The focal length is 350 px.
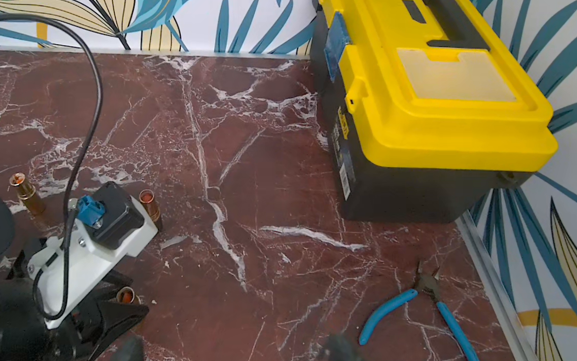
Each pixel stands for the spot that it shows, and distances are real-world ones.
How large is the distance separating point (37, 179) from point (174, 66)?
0.280 metres

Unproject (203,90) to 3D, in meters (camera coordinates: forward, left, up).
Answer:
(0.554, 0.144, 0.140)

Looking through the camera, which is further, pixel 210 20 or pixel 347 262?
pixel 210 20

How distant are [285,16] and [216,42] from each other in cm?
13.5

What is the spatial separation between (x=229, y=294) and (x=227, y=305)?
1.0cm

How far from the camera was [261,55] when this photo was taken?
26.19 inches

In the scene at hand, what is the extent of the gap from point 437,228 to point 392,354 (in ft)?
0.541

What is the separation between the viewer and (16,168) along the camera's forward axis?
416mm

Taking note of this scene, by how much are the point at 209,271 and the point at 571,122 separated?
0.410m

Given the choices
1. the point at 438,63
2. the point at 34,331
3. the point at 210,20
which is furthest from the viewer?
the point at 210,20

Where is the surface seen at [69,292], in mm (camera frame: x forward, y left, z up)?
(226, 153, -73)

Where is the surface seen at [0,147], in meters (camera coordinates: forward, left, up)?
(0.428, 0.406, 0.042)

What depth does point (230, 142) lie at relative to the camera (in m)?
0.502

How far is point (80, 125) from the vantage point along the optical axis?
47.3 cm

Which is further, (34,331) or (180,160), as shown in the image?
(180,160)

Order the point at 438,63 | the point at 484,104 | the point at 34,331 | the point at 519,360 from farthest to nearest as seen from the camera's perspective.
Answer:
the point at 519,360
the point at 438,63
the point at 484,104
the point at 34,331

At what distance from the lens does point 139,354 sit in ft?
0.294

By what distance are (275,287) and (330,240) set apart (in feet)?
0.297

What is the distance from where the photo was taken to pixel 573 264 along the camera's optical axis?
1.361 feet

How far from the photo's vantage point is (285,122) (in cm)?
54.3

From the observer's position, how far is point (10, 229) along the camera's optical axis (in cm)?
16.3

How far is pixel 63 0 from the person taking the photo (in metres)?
0.523

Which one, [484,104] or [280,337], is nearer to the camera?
[484,104]
